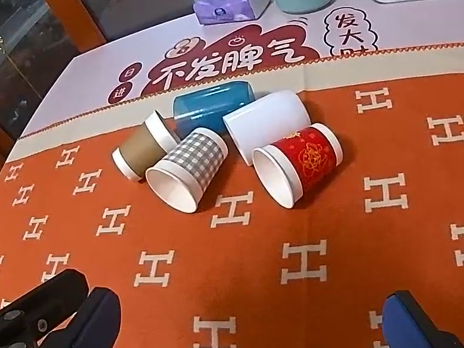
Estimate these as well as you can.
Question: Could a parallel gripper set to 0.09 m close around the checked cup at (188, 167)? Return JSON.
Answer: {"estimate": true}

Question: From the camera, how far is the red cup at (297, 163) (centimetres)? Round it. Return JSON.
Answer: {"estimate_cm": 36}

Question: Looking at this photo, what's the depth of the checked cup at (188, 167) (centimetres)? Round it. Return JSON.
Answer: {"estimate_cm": 41}

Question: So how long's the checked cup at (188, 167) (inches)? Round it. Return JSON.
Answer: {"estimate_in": 4}

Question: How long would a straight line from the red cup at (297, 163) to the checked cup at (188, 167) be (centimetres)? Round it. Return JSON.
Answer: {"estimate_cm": 13}

